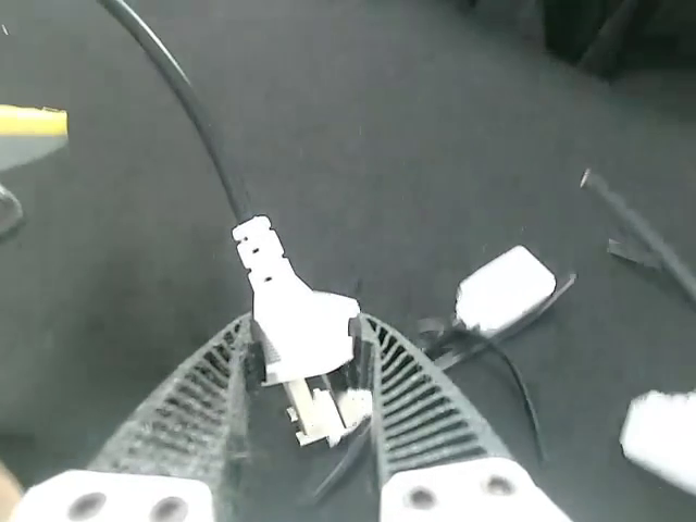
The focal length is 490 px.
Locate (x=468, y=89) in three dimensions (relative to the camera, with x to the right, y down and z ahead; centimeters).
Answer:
(10.0, -12.9, 39.2)

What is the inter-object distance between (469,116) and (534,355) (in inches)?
7.43

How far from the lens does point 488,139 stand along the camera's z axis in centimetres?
36.2

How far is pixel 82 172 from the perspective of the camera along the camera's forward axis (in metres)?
0.331

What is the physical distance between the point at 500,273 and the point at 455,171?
0.095 m

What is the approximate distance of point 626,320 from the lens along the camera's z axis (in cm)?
28.7

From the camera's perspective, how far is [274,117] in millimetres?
366

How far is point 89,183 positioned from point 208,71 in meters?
0.132

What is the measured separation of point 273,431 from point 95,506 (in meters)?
0.182

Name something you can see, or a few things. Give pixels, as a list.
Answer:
- white two-prong plug (278, 285)

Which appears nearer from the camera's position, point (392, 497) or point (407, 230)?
point (392, 497)

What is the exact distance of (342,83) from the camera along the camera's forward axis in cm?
39.0

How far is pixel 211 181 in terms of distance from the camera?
33.1 cm

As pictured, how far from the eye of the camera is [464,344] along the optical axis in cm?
27.5

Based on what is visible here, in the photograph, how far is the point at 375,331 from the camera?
0.399ft

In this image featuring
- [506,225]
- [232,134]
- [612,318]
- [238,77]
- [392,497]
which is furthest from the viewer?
[238,77]

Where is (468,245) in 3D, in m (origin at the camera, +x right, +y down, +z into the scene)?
(0.080, -0.005, 0.311)

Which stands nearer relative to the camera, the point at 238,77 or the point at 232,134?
the point at 232,134
